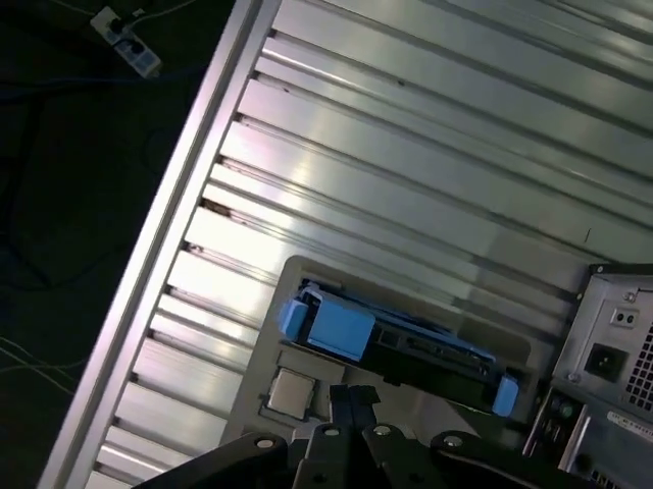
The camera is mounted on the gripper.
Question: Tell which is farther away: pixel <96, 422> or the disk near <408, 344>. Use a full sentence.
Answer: Between pixel <96, 422> and the disk near <408, 344>, the object deeper in the scene is pixel <96, 422>.

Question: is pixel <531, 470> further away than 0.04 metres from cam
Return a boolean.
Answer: true

